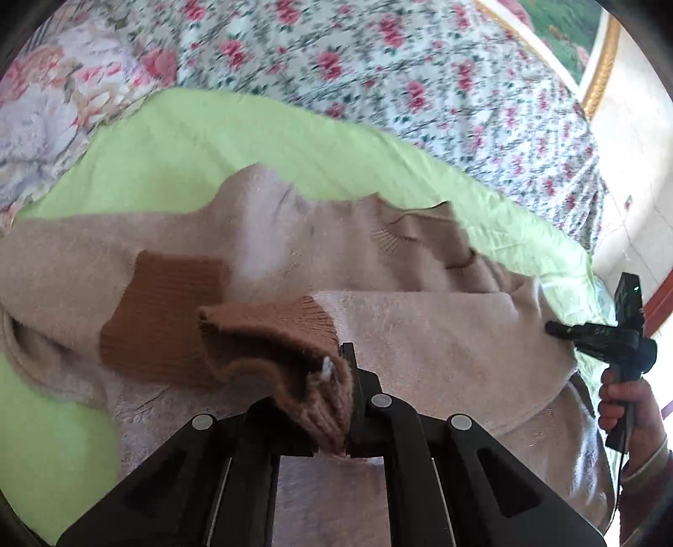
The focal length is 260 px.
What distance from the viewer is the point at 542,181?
17.16 inches

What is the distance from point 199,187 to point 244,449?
0.718 ft

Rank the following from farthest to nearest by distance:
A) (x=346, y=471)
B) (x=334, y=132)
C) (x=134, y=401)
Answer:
(x=334, y=132), (x=346, y=471), (x=134, y=401)

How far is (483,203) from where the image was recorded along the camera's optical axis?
38.9 cm

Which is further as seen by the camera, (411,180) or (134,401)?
(411,180)

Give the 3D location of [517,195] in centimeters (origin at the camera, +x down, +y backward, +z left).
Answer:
(-19.7, -45.0, -42.1)

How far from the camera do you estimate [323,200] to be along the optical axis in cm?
24.4

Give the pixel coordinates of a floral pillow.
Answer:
(46, 113)

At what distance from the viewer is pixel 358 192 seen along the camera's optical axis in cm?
27.7

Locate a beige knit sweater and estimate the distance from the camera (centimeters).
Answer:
(420, 336), 17.9 centimeters

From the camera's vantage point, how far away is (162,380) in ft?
0.322

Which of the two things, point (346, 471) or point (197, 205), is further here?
point (197, 205)

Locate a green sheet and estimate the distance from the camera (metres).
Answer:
(202, 142), 0.229 metres

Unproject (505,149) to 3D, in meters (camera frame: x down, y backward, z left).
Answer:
(-0.266, -0.383, -0.350)

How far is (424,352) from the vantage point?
6.81 inches

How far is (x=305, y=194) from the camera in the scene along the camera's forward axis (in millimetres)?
247

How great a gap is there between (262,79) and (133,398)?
401mm

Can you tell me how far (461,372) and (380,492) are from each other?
109 mm

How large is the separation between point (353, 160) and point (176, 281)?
26.0 cm

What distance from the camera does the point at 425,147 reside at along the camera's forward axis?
14.97 inches
